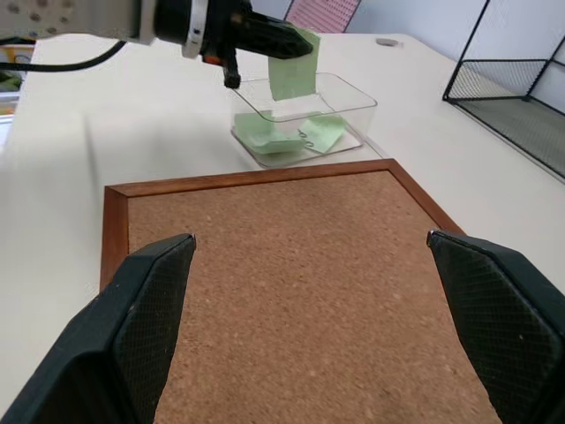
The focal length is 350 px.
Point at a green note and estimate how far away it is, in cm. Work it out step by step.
Location: (294, 75)
Endpoints: (268, 61), (316, 65)
Size in pixels = √((316 - 268)² + (65 - 61)²) = 48 px
Physical size ≈ 4.6 cm
Depth = focal length · physical size / size in pixels = 350 · 4.6 / 48 = 33.5 cm
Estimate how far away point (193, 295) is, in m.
0.228
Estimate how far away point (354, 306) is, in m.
0.236
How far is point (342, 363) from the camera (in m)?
0.206
